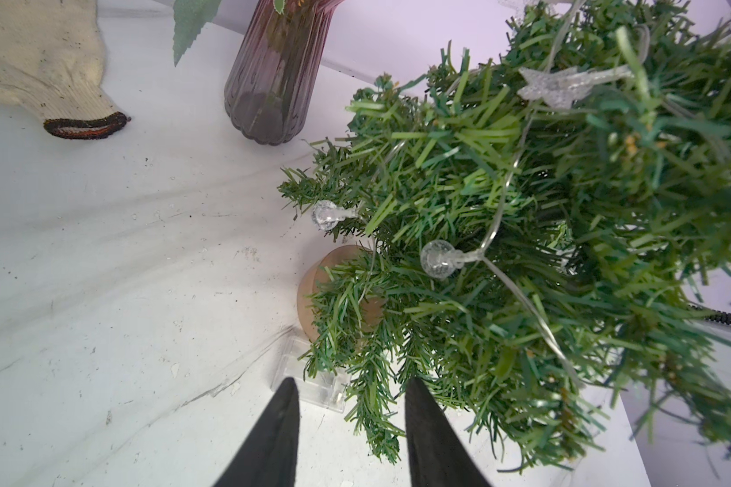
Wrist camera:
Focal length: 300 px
When passing the vase @ (277,64) over to the glove @ (32,64), does the object travel leftward in the photo?
(1) yes
(2) no
1
If you had to nudge the glove @ (32,64) out of the gripper's reach, which direction, left or right, in the camera frame would you nudge it?
(1) right
(2) left
2
If the gripper sweeps from the far left of the camera view to the far right, does it pass the vase @ (277,64) after or before passing its current position?
(1) after
(2) before
2
